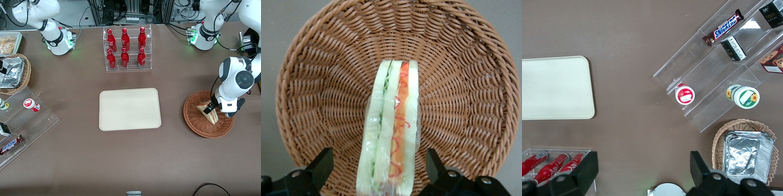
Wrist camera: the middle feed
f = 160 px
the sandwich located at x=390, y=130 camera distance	14.7 centimeters
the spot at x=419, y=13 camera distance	18.2 centimeters
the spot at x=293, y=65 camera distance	18.7 centimeters
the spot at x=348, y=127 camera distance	23.7 centimeters
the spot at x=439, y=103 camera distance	22.6 centimeters
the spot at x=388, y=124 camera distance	15.0 centimeters
